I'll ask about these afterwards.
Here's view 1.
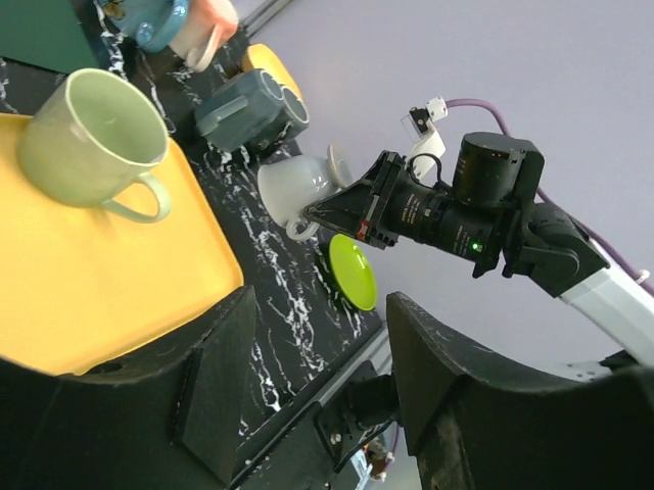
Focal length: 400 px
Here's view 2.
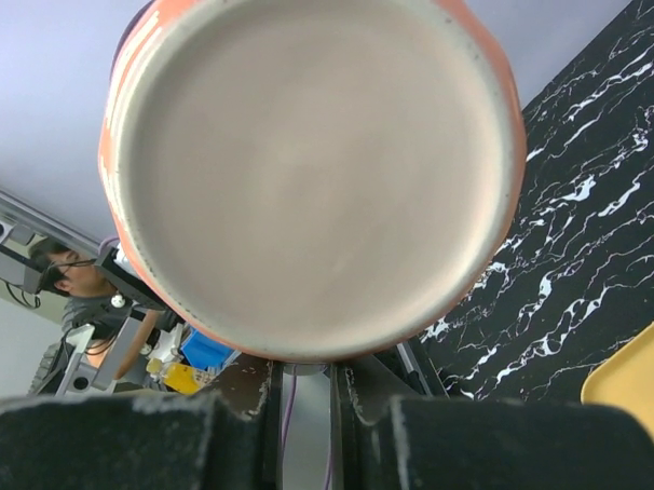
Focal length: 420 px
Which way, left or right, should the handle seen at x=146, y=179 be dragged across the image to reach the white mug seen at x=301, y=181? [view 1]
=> Right.
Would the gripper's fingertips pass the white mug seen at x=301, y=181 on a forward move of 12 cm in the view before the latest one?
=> No.
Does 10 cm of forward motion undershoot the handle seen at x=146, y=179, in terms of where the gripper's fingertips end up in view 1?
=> Yes.
